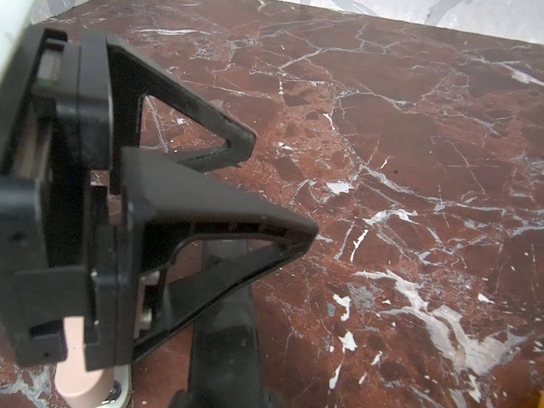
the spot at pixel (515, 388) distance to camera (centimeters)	18.0
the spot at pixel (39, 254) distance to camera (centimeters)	5.7
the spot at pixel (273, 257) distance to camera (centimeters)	11.6
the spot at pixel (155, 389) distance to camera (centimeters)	15.2
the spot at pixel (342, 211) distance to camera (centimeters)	25.3
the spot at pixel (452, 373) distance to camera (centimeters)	18.0
